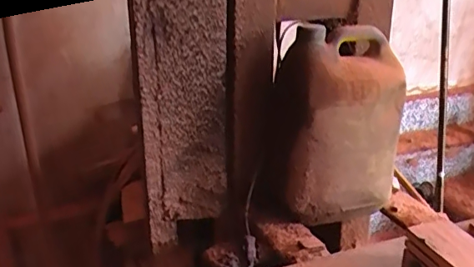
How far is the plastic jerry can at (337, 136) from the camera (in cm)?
75.9
